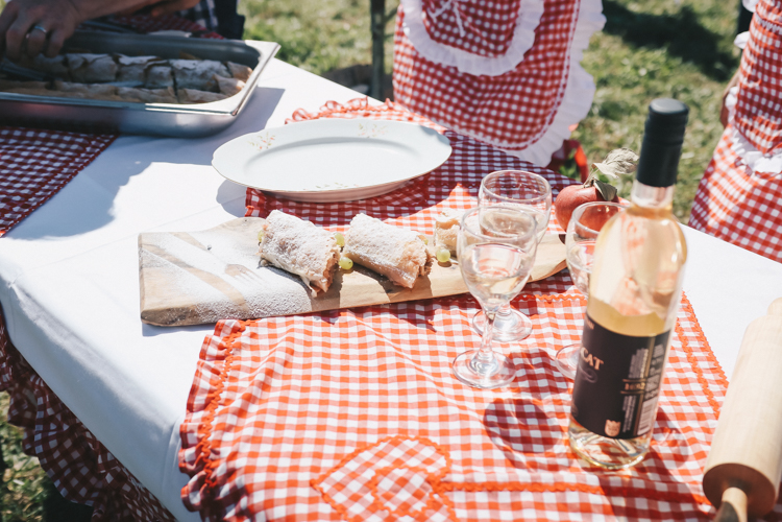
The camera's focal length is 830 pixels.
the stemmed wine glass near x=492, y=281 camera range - 692 millimetres
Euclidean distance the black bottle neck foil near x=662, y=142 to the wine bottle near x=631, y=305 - 122 millimetres
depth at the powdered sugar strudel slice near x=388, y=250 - 845 millimetres
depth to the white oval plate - 1095 millimetres
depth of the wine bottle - 602 millimetres
